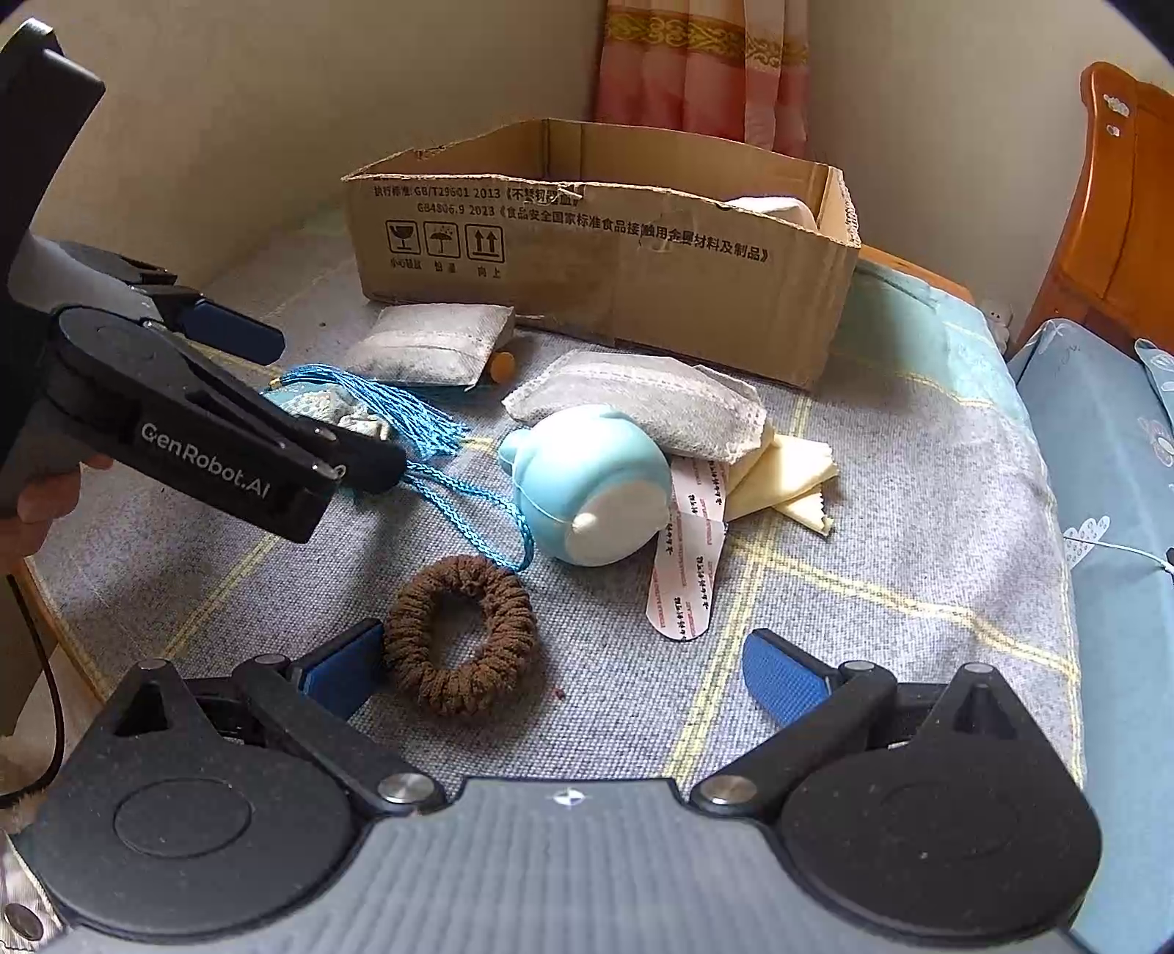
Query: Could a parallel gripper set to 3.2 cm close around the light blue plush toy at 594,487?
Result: No
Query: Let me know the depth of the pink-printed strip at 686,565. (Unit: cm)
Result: Approximately 16.8 cm.
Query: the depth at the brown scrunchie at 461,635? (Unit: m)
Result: 0.156 m.
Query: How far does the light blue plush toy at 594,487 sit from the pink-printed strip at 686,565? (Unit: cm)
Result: The distance is about 4.5 cm.
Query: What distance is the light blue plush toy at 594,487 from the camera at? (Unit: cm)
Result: Its depth is about 14.5 cm.
